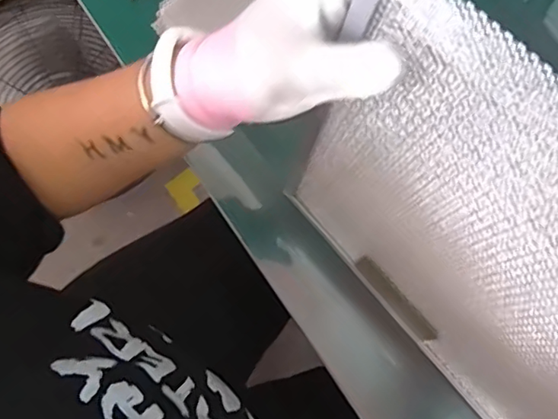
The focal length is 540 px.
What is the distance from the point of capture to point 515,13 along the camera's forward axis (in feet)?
3.059

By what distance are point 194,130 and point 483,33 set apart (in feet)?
0.791

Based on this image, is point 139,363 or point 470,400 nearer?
point 139,363

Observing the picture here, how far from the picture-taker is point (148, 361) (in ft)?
1.133

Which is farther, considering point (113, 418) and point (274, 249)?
point (274, 249)

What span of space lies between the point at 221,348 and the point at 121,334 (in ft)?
1.377

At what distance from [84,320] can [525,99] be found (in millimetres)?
353

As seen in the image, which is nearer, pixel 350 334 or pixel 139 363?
pixel 139 363

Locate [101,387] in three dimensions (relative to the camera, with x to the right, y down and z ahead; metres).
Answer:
(-0.094, 0.092, 0.293)

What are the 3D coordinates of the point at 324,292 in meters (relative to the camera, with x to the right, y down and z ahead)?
(0.063, 0.114, 0.782)

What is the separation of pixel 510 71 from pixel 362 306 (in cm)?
43.7

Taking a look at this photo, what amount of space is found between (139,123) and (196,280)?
46.7 centimetres

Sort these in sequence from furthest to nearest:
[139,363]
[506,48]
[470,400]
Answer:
[470,400] > [506,48] > [139,363]

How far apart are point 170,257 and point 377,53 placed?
571mm

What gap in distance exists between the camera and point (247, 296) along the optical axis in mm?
778

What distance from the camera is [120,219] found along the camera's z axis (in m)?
1.223

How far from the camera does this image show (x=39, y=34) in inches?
37.27

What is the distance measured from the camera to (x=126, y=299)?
717mm

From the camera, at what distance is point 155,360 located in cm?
35.1

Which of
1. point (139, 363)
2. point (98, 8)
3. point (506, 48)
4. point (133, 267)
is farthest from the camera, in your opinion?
point (133, 267)

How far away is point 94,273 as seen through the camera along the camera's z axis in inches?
28.25

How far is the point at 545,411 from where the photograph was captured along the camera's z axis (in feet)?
1.322

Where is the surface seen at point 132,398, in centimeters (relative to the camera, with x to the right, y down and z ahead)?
(-7.9, 10.0, 30.2)
